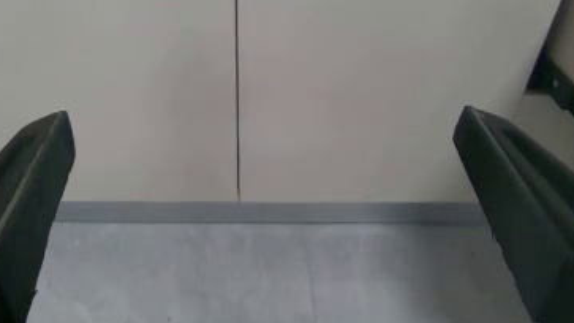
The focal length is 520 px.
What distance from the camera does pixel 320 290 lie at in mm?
942

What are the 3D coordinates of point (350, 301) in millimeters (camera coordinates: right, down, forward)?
(107, 244, 929)

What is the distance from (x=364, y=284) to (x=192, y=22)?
55.4 centimetres

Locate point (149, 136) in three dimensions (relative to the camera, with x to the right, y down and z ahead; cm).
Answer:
(-22.3, -4.0, 81.6)

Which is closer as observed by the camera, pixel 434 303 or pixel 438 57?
pixel 438 57

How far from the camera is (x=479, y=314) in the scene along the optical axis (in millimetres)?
926

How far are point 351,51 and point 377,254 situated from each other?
43.2cm

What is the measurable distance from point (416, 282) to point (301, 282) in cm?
20.7

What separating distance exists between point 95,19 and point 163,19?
3.64 inches

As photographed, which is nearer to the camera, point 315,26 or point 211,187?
point 315,26

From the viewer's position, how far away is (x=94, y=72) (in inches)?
28.67

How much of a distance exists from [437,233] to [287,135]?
40.9 cm

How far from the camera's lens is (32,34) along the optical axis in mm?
679

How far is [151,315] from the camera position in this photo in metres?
0.877

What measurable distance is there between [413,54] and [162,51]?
355 mm

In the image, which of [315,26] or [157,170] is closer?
[315,26]

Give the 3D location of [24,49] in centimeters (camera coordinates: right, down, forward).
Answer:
(-37.3, -15.9, 69.4)

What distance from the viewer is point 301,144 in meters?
0.852

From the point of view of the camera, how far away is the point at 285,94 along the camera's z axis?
78.4 cm

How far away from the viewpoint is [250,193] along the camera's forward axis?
92.2 cm

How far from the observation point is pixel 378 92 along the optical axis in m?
0.793
